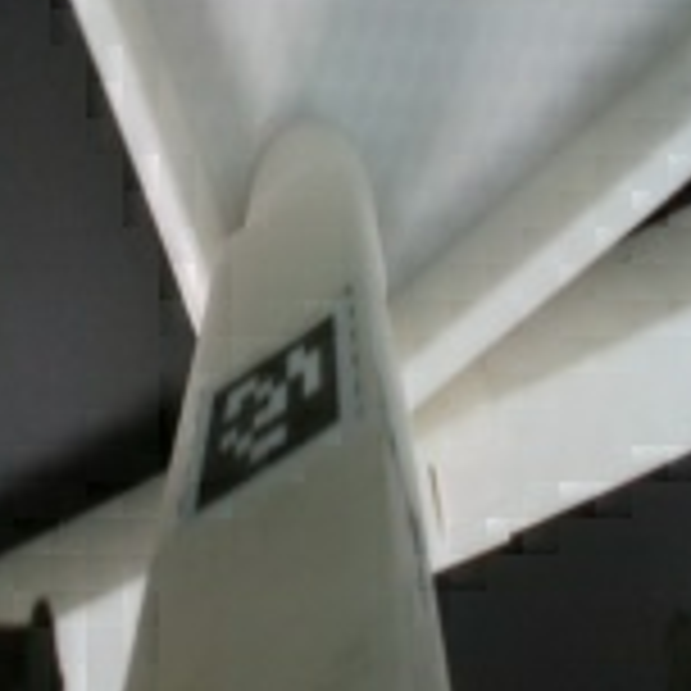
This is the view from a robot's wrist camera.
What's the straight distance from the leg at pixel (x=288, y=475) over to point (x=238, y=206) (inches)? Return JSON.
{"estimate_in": 4.0}
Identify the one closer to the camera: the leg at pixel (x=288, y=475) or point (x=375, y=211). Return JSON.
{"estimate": "leg at pixel (x=288, y=475)"}
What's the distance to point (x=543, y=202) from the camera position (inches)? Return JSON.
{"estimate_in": 6.8}
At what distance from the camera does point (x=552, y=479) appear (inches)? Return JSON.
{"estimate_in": 6.8}
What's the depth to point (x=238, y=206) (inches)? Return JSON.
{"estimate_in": 7.2}
